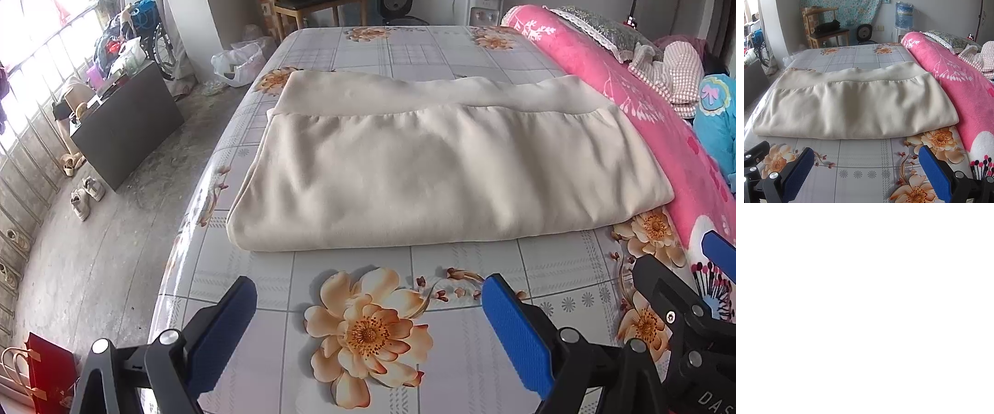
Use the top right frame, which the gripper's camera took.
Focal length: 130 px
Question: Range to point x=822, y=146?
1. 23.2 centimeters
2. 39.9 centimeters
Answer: 1

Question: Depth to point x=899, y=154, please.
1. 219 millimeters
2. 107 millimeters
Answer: 1

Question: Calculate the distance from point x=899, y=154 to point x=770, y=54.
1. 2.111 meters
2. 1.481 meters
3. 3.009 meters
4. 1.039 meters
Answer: 1

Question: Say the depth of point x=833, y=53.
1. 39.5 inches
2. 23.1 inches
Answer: 2

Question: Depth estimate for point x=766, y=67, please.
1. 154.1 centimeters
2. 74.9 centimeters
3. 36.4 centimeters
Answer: 1

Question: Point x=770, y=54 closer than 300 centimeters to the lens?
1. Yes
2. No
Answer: 1

